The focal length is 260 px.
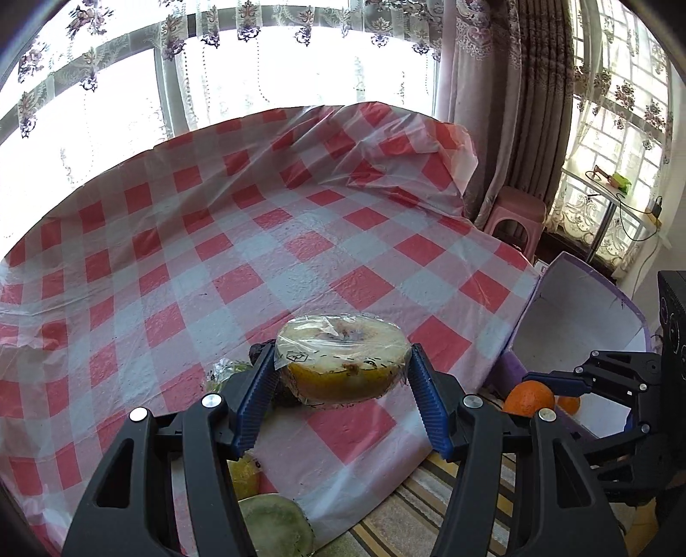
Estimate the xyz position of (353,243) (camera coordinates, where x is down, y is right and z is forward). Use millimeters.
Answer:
(-59, 13, 375)

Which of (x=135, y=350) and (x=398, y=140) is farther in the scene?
(x=398, y=140)

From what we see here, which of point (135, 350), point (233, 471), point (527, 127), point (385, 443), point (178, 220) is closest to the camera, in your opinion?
point (233, 471)

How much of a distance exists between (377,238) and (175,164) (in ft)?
1.45

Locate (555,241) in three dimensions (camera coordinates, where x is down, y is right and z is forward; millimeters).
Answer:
(-299, 1481, 1408)

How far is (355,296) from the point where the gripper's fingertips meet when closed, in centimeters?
17.3

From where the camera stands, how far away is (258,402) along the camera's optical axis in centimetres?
8.6

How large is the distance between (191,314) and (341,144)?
0.43 meters

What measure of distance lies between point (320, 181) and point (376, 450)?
1.639 ft

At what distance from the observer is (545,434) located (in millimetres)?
52

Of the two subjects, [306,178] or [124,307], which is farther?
[306,178]

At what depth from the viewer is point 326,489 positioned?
0.515 feet

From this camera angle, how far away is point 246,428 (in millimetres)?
71

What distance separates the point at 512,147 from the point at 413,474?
1187 mm

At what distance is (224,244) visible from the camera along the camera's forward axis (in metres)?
0.39

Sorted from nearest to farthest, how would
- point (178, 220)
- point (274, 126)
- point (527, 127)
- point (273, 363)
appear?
1. point (273, 363)
2. point (178, 220)
3. point (274, 126)
4. point (527, 127)

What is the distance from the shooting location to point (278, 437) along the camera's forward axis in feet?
0.62

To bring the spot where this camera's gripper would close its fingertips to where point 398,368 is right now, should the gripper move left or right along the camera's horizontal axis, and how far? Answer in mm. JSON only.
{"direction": "right", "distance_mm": 21}

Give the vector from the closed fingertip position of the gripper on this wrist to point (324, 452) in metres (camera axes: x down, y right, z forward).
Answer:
(0.100, -0.016, 0.050)

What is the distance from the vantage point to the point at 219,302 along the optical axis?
29.8cm

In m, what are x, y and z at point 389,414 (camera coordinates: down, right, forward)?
(0.110, 0.038, 0.203)

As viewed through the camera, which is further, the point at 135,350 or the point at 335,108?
the point at 335,108

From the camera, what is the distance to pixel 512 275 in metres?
0.32

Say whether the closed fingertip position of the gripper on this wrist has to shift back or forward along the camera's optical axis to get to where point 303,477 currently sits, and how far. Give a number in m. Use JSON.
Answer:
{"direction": "forward", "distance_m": 0.034}

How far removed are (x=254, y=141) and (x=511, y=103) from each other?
96.6 centimetres

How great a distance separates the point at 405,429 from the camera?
191mm

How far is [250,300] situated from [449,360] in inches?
9.03
